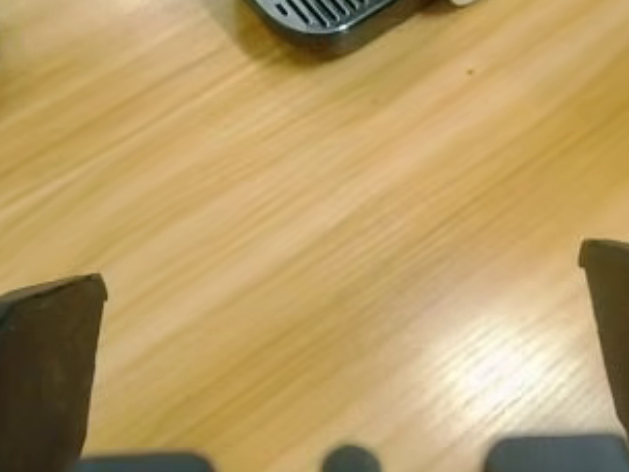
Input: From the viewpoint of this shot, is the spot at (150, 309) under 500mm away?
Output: Yes
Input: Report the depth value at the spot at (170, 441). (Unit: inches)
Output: 10.1in
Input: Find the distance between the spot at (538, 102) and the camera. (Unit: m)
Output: 0.336m
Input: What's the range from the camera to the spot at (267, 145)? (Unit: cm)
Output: 31.4cm
